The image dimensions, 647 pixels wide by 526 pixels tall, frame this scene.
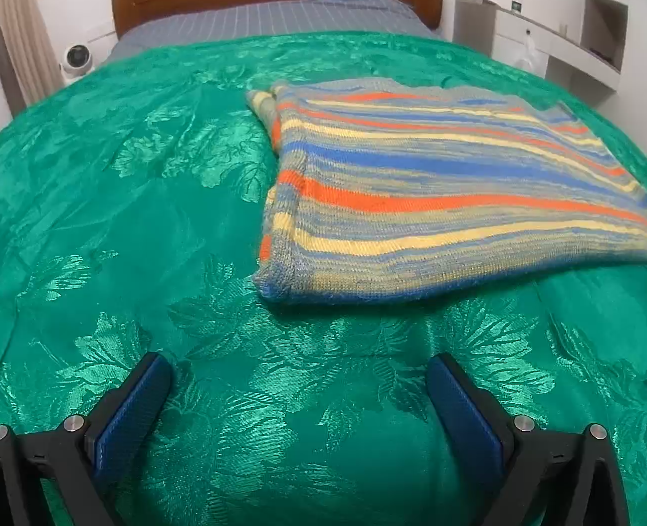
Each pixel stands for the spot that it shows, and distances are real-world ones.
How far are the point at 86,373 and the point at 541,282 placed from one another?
180 millimetres

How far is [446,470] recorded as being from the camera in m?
0.068

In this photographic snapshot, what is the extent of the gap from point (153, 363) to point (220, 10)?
163.6 centimetres

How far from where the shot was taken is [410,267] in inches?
4.00

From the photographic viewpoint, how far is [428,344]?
3.75 inches

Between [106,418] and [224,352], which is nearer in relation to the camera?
[106,418]

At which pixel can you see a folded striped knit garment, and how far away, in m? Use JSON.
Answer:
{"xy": [440, 196], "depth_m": 0.132}

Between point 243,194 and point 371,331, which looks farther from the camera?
point 243,194

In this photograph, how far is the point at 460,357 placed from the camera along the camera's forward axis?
92mm

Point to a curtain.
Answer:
(20, 21)

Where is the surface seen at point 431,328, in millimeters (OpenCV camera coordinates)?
(37, 22, 99)

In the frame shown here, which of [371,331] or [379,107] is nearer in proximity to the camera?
[371,331]

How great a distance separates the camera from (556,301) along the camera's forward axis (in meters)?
0.104

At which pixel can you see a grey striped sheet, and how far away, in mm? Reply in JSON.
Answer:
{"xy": [270, 18], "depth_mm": 985}

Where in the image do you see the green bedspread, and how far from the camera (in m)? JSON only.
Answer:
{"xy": [98, 236], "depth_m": 0.120}

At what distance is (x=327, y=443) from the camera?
0.074 metres

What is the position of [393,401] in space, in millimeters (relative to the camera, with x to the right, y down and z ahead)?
(21, 40, 83)

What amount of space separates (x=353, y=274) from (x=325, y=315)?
1.6 centimetres

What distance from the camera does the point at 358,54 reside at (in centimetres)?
43.6

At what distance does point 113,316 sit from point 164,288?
0.023 meters

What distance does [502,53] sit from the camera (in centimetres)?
112.6

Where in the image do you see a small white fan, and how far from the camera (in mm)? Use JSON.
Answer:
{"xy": [75, 55], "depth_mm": 1105}

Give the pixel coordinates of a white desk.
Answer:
(547, 38)
